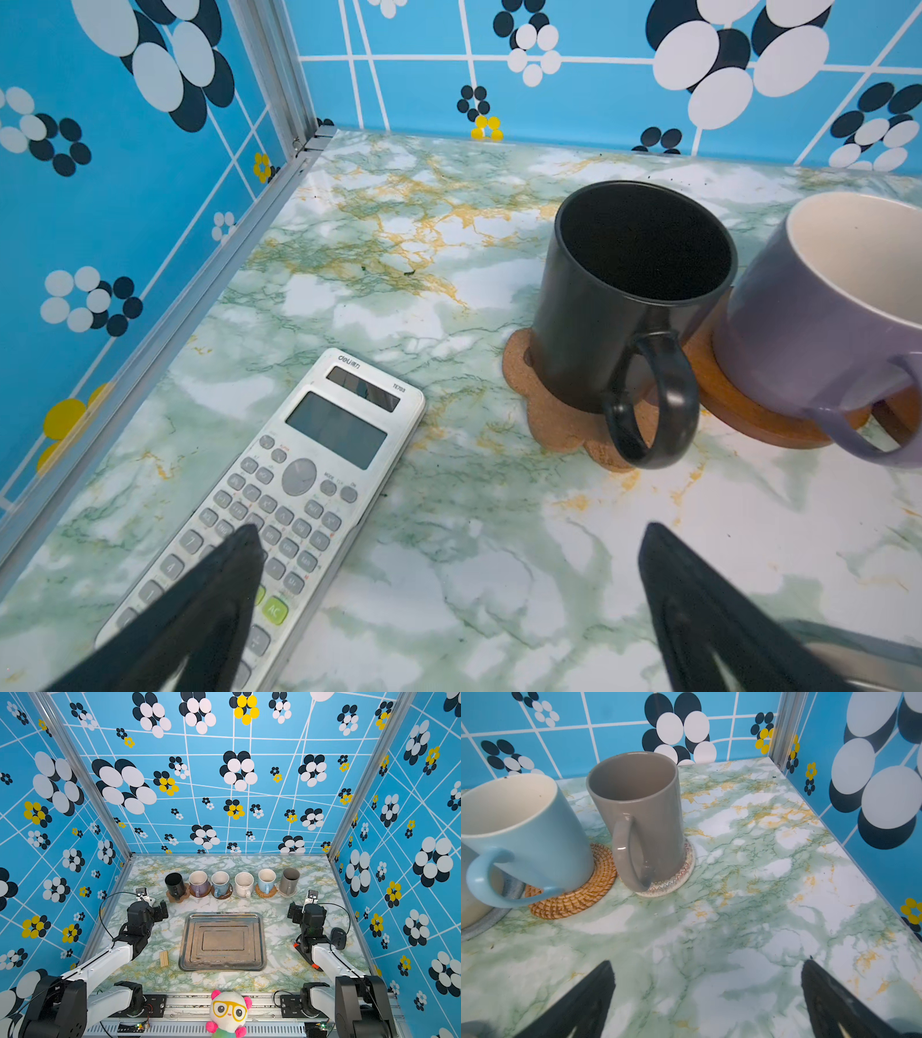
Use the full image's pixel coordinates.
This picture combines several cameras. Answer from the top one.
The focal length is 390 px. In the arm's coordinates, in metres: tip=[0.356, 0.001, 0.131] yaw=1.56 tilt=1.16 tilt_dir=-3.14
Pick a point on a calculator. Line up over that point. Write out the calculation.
Calculator: at (302, 480)
Going straight down, the gripper lands at: (452, 603)
Gap right in the picture: about -0.081 m
Gap up in the picture: about 0.052 m
Picture right, in the arm's axes = (cos(yaw), sin(yaw)) = (cos(1.56), sin(1.56)) = (0.011, 1.000)
Picture up, in the arm's axes = (-sin(yaw), cos(yaw)) = (-1.000, 0.011)
Move = gap right * picture right + gap up * picture up = -0.081 * (0.011, 1.000) + 0.052 * (-1.000, 0.011) = (-0.053, -0.080) m
Target = tip + move = (0.356, 0.001) + (-0.053, -0.080) = (0.303, -0.079) m
Length of the move = sqrt((-0.053)^2 + (-0.080)^2) = 0.096 m
Lined up already (within 0.02 m)? 0.096 >= 0.02, so no
